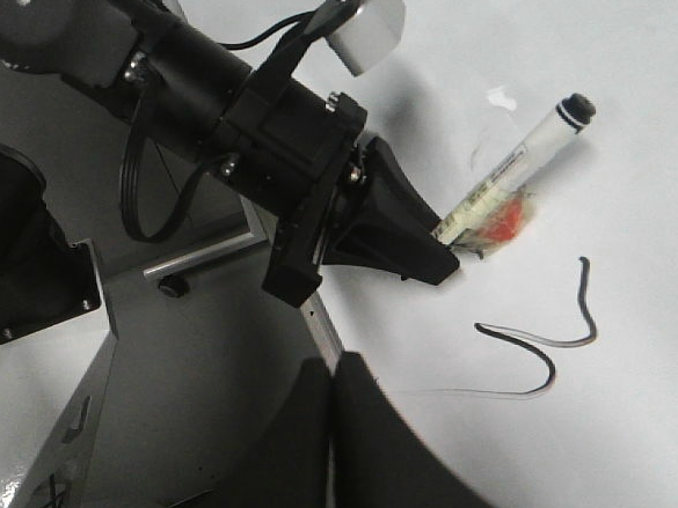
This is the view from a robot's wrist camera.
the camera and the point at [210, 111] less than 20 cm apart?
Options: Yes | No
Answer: No
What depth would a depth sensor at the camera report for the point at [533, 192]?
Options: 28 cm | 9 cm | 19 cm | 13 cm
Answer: 28 cm
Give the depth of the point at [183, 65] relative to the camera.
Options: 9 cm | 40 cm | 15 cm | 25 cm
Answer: 25 cm
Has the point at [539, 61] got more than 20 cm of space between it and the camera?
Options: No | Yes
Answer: Yes
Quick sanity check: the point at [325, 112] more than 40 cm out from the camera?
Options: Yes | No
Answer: No
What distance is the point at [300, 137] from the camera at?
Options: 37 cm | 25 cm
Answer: 25 cm
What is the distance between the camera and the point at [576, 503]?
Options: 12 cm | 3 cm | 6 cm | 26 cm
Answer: 26 cm
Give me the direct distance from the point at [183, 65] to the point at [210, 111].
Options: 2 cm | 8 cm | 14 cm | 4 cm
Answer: 2 cm
